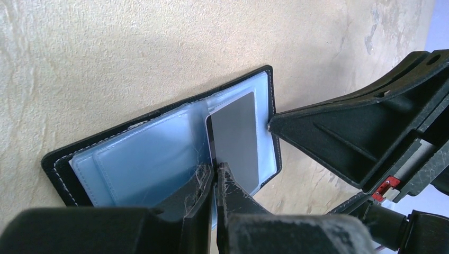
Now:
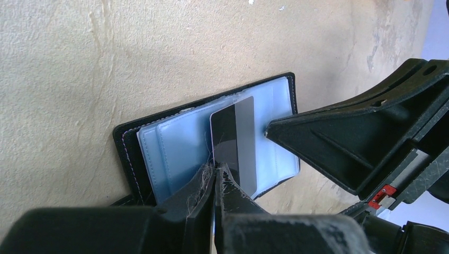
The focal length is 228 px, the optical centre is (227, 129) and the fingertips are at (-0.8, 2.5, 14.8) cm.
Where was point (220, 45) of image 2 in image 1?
[178, 43]
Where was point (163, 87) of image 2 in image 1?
[108, 99]
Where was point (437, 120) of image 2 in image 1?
[442, 110]
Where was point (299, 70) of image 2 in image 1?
[283, 61]
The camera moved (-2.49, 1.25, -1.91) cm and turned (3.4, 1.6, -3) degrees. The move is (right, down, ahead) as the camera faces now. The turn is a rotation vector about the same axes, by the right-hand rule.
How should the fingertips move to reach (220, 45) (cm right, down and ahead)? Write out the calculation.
Same point in image 1: (178, 43)
Lens distortion: small
With the camera's turn undone = (178, 43) rotated by (-3.4, -1.6, 3) degrees = (177, 55)
Disparity in x = 177 - 220 = -43 px
Pixels from centre = 177 - 227 = -50 px
Depth = (focal length · move right - pixels from centre · move ahead) / disparity = (228 · (-2.49) - (-50) · (-1.91)) / (-43) = (-567.72 - 95.5) / (-43) = -663.22 / (-43) = 15.4 cm
Right of the camera = (x - centre x) · depth / focal length = (220 - 227) · 15.4 / 228 = -0.5 cm
Down from the camera = (y - centre y) · depth / focal length = (45 - 129) · 15.4 / 228 = -5.7 cm
Offset = (right, down, depth) - fingertips = (-0.5, -5.7, 15.4) - (-0.8, 2.5, 14.8) = (0.3, -8.2, 0.6) cm
Between the fingers? no
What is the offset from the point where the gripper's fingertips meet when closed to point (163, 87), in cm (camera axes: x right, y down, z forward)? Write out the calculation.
Same point in image 1: (108, 99)
Lens distortion: small
With the camera's turn undone = (108, 99) rotated by (-3.4, -1.6, 3) degrees = (102, 106)
Disparity in x = 102 - 163 = -61 px
Pixels from centre = 102 - 227 = -125 px
Depth = (focal length · move right - pixels from centre · move ahead) / disparity = (228 · (-2.49) - (-125) · (-1.91)) / (-61) = (-567.72 - 238.75) / (-61) = -806.47 / (-61) = 13.2 cm
Right of the camera = (x - centre x) · depth / focal length = (163 - 227) · 13.2 / 228 = -3.7 cm
Down from the camera = (y - centre y) · depth / focal length = (87 - 129) · 13.2 / 228 = -2.4 cm
Offset = (right, down, depth) - fingertips = (-3.7, -2.4, 13.2) - (-0.8, 2.5, 14.8) = (-2.9, -4.9, -1.6) cm
Between the fingers? no
